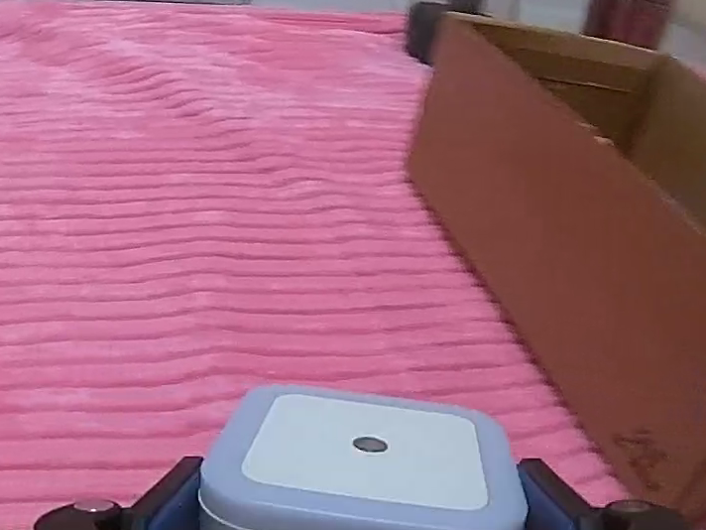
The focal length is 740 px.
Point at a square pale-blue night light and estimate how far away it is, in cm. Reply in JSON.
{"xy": [364, 497], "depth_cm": 12.0}
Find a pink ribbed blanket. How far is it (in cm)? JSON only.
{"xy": [7, 259], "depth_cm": 39.9}
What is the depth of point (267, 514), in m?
0.116
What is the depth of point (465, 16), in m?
0.478
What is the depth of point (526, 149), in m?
0.397
